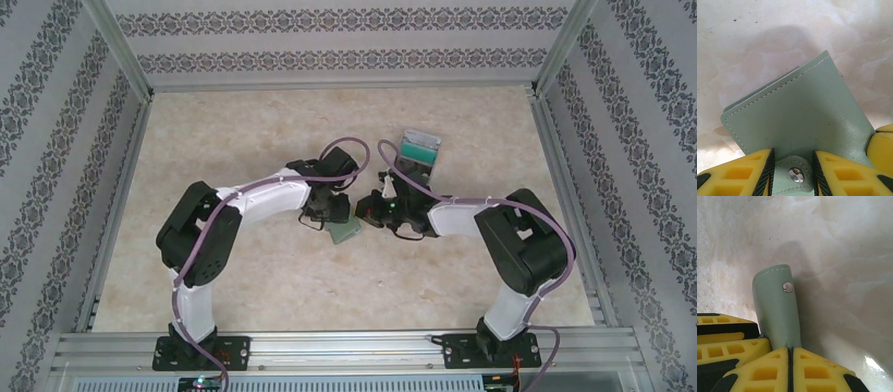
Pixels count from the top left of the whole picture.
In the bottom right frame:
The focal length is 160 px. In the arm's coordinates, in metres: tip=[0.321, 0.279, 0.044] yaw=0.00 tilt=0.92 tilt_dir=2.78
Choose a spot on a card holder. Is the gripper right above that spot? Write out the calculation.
Card holder: pixel (776, 306)
Going straight down, the gripper lands at: (826, 340)
Error right in the image ≈ -0.018 m
Error up in the image ≈ 0.026 m
Image right, in the arm's axes = (cos(yaw), sin(yaw)) = (cos(0.00), sin(0.00)) = (1.000, 0.000)
Image up, in the arm's axes = (-sin(yaw), cos(yaw)) = (0.000, 1.000)
Move = error right × image right + error up × image up = -0.018 × (1.000, 0.000) + 0.026 × (0.000, 1.000) = (-0.018, 0.026) m
Goal = tip + move = (0.321, 0.279) + (-0.018, 0.026) = (0.303, 0.305) m
Length of the move = √((-0.018)² + 0.026²) = 0.032 m
Lined up (within 0.02 m)? 0.032 ≥ 0.02, so no
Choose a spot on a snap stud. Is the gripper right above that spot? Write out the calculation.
Snap stud: pixel (788, 287)
Going straight down, the gripper lands at: (826, 340)
Error right in the image ≈ -0.014 m
Error up in the image ≈ 0.039 m
Image right, in the arm's axes = (cos(yaw), sin(yaw)) = (cos(0.00), sin(0.00)) = (1.000, 0.000)
Image up, in the arm's axes = (-sin(yaw), cos(yaw)) = (0.000, 1.000)
Move = error right × image right + error up × image up = -0.014 × (1.000, 0.000) + 0.039 × (0.000, 1.000) = (-0.014, 0.039) m
Goal = tip + move = (0.321, 0.279) + (-0.014, 0.039) = (0.307, 0.318) m
Length of the move = √((-0.014)² + 0.039²) = 0.041 m
Lined up (within 0.02 m)? 0.041 ≥ 0.02, so no
